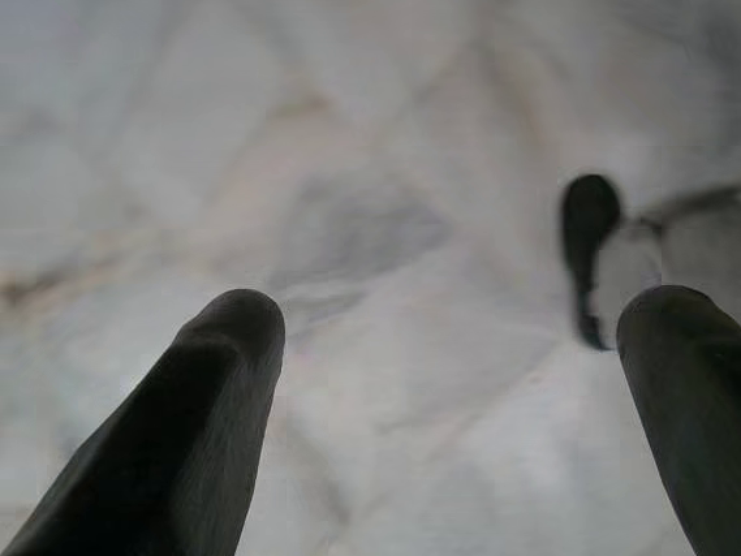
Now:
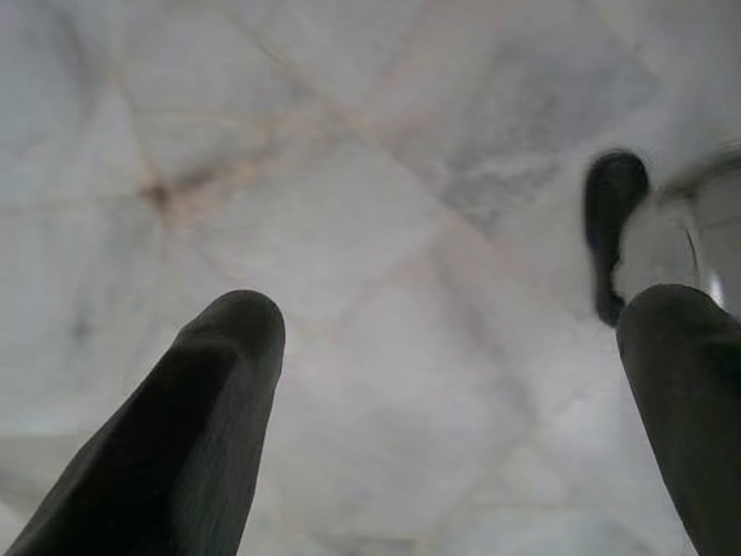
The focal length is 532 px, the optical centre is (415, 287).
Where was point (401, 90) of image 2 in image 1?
[223, 217]
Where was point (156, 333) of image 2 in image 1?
[10, 416]
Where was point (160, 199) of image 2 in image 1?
[14, 298]
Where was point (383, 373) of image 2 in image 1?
hidden
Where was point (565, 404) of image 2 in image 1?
[371, 506]
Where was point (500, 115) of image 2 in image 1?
[309, 244]
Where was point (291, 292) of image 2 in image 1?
[129, 387]
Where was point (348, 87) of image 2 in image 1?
[177, 211]
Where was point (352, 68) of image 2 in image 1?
[180, 194]
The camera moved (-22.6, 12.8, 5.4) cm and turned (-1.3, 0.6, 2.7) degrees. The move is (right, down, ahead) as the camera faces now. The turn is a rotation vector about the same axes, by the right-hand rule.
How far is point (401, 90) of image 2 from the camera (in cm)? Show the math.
In image 1: (223, 217)
Lens distortion: small
Without the rotation = (223, 217) rotated by (1.3, -0.6, -2.7) degrees = (213, 214)
Shift in x = 213 - 401 = -188 px
Pixels from centre = 213 - 415 = -202 px
Depth = (focal length * move right - pixels from centre * move ahead) / shift = (532 * (-22.6) - (-202) * 5.4) / (-188) = (-12023.2 - (-1090.8)) / (-188) = -10932.4 / (-188) = 58.2 cm
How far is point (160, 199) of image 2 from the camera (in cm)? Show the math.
In image 1: (14, 298)
Lens distortion: small
Without the rotation = (14, 298) rotated by (1.3, -0.6, -2.7) degrees = (6, 305)
Shift in x = 6 - 160 = -154 px
Pixels from centre = 6 - 415 = -409 px
Depth = (focal length * move right - pixels from centre * move ahead) / shift = (532 * (-22.6) - (-409) * 5.4) / (-154) = (-12023.2 - (-2208.6)) / (-154) = -9814.6 / (-154) = 63.7 cm
